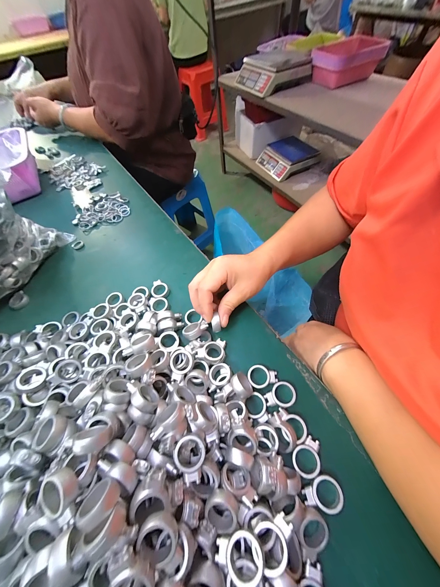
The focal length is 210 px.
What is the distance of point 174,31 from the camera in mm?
1157

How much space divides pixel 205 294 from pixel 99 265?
0.247 meters

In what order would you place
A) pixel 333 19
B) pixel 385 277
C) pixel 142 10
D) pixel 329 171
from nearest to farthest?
pixel 385 277
pixel 142 10
pixel 329 171
pixel 333 19

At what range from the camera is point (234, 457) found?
18.2 cm

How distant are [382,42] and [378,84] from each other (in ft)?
0.496

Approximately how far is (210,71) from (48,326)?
2.027 meters

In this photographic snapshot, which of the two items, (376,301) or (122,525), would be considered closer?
(122,525)

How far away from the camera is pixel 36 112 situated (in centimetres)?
60.7

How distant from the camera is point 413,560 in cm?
16.9

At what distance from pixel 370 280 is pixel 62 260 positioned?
1.609 feet

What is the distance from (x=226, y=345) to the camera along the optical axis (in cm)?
27.1

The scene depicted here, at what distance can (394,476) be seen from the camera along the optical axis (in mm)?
169

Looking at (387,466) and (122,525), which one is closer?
(122,525)

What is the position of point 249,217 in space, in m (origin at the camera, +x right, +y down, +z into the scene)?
(0.198, -0.509, 1.383)

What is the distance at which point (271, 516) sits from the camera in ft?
0.539

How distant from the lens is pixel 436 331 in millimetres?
161

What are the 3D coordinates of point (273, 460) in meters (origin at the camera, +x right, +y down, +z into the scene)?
(0.049, 0.152, 0.188)

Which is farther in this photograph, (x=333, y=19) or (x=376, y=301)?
(x=333, y=19)

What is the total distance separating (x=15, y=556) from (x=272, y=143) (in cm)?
163.3

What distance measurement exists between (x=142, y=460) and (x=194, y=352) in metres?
0.107

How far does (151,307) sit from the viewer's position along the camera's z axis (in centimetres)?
30.7

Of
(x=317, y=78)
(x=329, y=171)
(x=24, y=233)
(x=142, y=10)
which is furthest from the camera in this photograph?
(x=329, y=171)

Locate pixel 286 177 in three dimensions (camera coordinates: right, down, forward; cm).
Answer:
(39.1, -68.1, 121.4)
